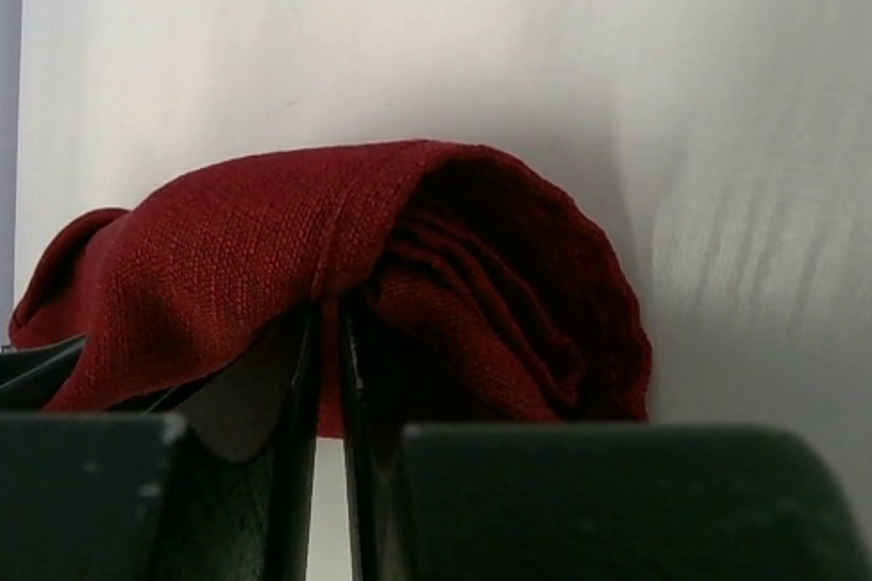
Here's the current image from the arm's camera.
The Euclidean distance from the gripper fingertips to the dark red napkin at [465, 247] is 42 millimetres.
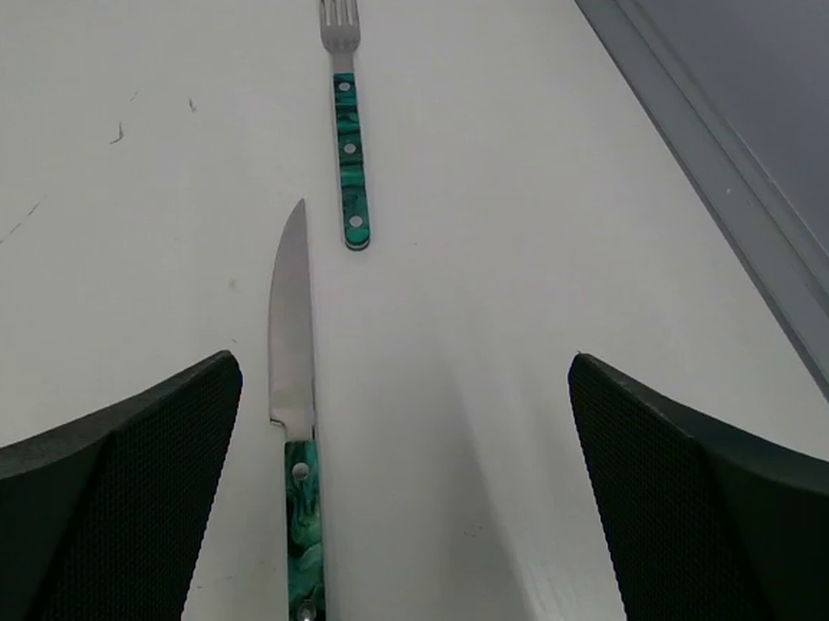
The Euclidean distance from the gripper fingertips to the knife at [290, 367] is 86 millimetres.
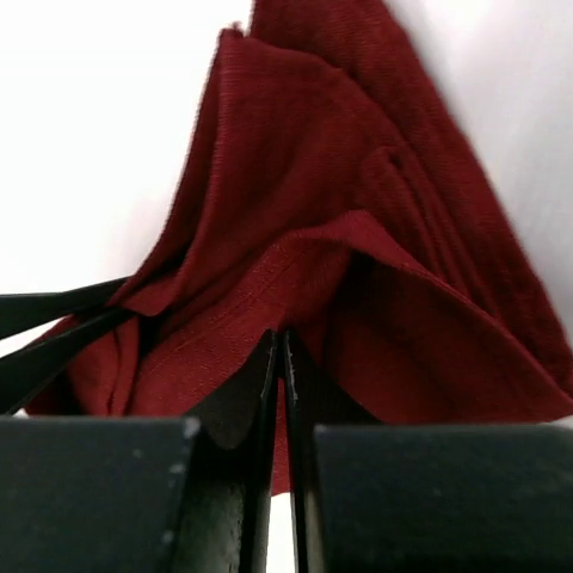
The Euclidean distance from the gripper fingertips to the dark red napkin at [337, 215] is 45 millimetres.
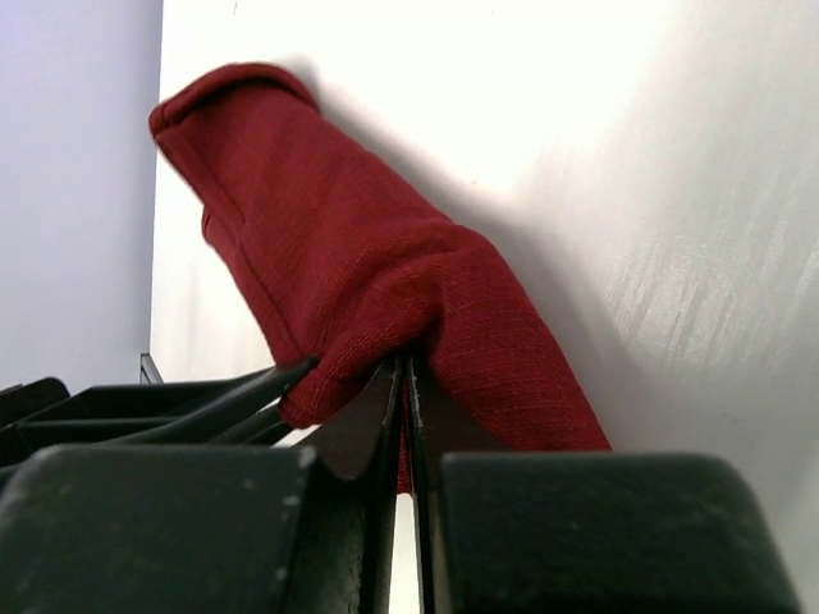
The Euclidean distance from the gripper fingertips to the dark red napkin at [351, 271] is 33 millimetres.
